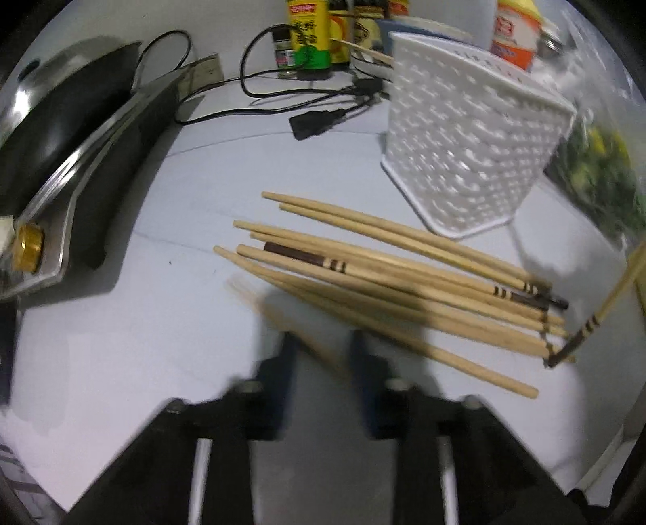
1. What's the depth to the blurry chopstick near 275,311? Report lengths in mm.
Roughly 140 millimeters.
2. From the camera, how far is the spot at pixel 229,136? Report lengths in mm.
Roughly 240 millimeters.
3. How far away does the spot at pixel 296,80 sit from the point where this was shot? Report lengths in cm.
Roughly 32.4 centimeters.
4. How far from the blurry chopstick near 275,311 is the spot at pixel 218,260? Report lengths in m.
Roughly 0.057 meters.
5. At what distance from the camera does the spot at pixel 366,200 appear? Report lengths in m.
Roughly 0.175 meters.
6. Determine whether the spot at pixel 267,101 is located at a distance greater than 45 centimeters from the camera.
No.
